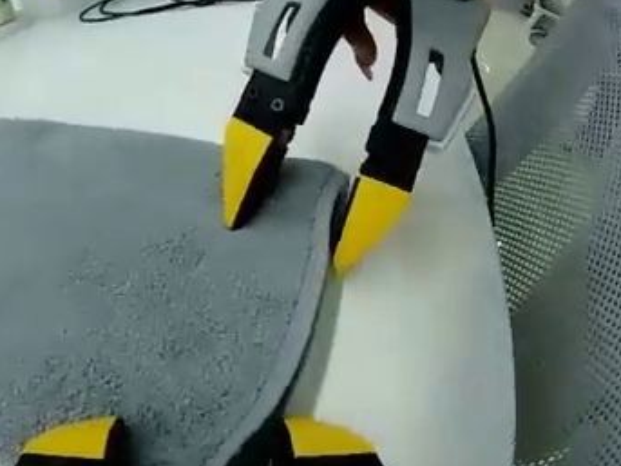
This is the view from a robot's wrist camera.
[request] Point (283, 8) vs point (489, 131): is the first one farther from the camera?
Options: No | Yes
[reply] No
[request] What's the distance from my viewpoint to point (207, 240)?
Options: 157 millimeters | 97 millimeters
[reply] 157 millimeters
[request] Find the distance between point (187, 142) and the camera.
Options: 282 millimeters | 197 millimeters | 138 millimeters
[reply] 197 millimeters
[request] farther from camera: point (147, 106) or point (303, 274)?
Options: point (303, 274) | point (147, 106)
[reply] point (147, 106)
